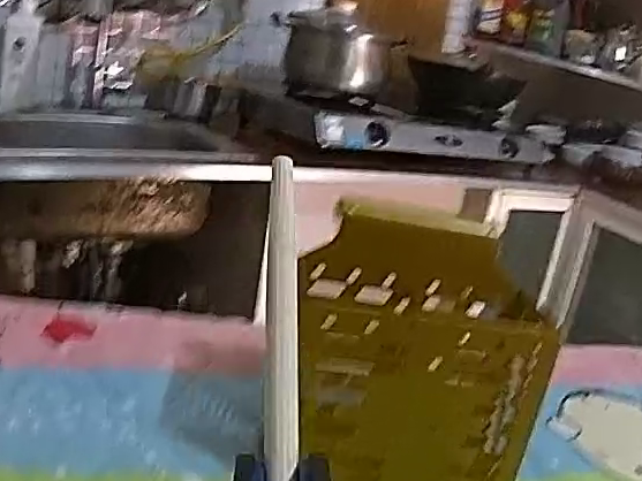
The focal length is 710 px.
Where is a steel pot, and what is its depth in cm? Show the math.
Location: (333, 55)
Edges: (287, 43), (388, 52)
Apparent span = √((388 - 287)² + (52 - 43)²) = 101 px
Actual span ≈ 22.2 cm
Depth = focal length · actual span / apparent span = 710 · 22.2 / 101 = 156.1 cm
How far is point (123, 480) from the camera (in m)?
0.396
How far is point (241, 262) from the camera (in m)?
1.426
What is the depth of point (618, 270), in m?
1.685
